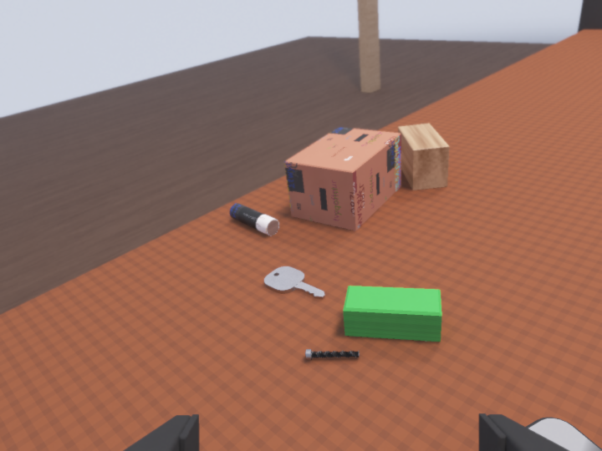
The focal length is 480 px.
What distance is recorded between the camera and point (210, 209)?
6.751 feet

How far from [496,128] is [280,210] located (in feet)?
0.946

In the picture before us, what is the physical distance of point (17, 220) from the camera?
2163 millimetres

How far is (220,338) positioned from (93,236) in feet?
6.046

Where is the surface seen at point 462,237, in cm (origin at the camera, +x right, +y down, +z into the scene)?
(12.1, 0.9, 35.8)

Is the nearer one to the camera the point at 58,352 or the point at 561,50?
the point at 58,352

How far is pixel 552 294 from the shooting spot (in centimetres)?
29.2

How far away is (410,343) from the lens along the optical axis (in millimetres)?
269

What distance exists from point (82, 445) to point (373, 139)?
30.4cm

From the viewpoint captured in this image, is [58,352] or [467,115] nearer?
[58,352]

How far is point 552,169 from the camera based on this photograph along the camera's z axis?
44.1cm

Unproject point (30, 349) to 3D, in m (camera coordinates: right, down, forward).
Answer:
(-0.168, 0.077, 0.299)

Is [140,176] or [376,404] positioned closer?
[376,404]

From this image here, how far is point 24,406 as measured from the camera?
0.258 meters

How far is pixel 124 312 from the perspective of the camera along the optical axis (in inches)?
12.65

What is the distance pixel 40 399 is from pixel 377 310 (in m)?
0.190

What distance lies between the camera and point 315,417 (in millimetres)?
233
